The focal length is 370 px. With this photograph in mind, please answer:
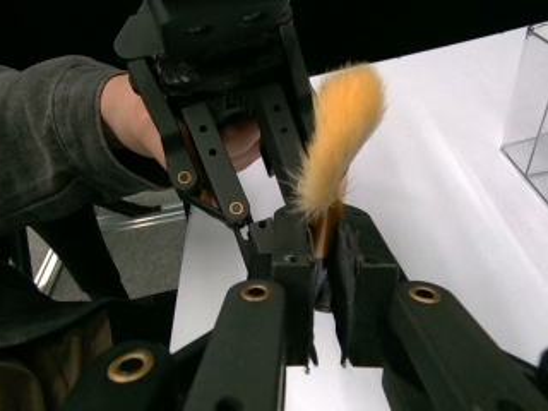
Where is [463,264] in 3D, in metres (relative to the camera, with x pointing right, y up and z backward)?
(0.129, -0.040, -0.250)

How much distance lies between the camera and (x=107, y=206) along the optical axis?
1280 millimetres

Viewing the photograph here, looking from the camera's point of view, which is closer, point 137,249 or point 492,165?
point 492,165

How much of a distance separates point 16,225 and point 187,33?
12.15 inches

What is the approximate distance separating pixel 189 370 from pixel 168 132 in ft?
0.364

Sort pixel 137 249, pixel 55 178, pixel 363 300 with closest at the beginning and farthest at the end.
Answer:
pixel 363 300 → pixel 55 178 → pixel 137 249

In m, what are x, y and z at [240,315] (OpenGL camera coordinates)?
(-0.006, -0.019, -0.064)

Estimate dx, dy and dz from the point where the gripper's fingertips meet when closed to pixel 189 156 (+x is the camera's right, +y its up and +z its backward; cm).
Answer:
(-4.6, 2.7, -4.5)

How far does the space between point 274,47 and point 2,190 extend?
0.929 ft

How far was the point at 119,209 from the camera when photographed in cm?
130.5

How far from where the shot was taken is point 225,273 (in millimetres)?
293

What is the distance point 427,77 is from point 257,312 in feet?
1.389

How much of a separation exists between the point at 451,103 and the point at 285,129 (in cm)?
28.4

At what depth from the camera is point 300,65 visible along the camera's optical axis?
16.1 centimetres

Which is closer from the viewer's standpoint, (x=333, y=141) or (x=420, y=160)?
(x=333, y=141)

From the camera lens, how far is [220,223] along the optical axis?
333 mm

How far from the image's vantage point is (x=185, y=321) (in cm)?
27.1

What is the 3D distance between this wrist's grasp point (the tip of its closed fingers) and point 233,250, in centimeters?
20.2

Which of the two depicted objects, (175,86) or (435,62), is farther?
(435,62)

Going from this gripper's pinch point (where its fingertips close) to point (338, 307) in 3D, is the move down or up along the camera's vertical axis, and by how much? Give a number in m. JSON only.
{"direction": "down", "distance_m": 0.017}

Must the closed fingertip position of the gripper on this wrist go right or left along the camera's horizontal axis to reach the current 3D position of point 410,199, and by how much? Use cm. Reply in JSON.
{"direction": "right", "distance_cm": 10.0}

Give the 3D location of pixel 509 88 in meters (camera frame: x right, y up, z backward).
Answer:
(0.237, 0.118, -0.368)

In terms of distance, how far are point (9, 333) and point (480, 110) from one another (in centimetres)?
50.0

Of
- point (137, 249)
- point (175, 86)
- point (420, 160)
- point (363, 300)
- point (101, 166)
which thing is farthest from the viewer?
point (137, 249)

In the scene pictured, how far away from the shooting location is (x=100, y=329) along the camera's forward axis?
39.6cm

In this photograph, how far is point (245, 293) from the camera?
70 millimetres

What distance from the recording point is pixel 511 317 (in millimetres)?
219
